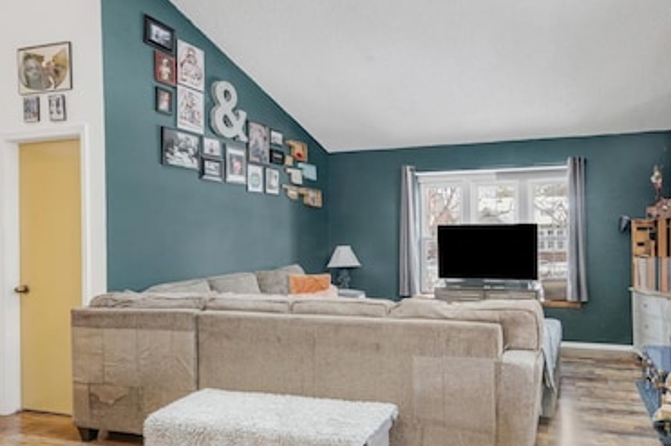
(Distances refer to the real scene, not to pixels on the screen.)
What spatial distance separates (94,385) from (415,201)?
3.90m

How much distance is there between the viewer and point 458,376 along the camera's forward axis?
2.20m

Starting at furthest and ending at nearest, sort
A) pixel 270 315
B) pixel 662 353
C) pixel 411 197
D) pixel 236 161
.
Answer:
pixel 411 197 → pixel 236 161 → pixel 662 353 → pixel 270 315

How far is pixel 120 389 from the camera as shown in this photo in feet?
10.0

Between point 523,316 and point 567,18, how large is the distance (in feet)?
8.06

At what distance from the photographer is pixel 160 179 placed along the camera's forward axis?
13.1ft

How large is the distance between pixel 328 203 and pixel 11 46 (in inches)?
141

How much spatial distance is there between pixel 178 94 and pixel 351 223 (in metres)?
2.85

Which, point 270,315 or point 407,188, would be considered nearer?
point 270,315

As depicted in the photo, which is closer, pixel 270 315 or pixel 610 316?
pixel 270 315

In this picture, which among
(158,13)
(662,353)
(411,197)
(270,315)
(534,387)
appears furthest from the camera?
(411,197)

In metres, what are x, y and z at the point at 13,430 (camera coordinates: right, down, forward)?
(-2.04, 1.35, 3.46)

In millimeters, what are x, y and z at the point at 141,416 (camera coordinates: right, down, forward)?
(-1093, 1131, 2999)

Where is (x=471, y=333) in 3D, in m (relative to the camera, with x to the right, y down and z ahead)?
(0.64, 0.52, 2.19)

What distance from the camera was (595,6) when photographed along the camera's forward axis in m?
3.30

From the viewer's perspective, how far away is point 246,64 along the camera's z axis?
481 centimetres

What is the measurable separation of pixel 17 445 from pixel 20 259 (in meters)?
1.36

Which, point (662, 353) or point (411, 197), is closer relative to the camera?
point (662, 353)

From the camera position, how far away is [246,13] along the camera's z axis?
13.5 ft

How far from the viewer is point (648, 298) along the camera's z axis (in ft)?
13.9

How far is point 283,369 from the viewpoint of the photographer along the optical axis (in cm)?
262

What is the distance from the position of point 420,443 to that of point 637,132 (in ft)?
14.2

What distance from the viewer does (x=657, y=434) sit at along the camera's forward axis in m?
2.68
